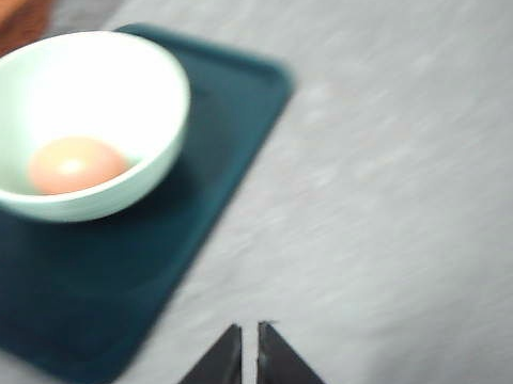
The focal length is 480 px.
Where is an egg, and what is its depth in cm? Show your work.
Pixel: (74, 163)
Edges: (29, 174), (117, 152)
Apparent size = sqrt((117 - 29)**2 + (174 - 152)**2) = 91 px
True size ~ 5.5 cm
Distance = focal length * true size / apparent size = 480 * 5.5 / 91 = 29.0 cm
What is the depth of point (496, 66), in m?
0.382
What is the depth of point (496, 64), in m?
0.384
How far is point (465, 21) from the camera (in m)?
0.412
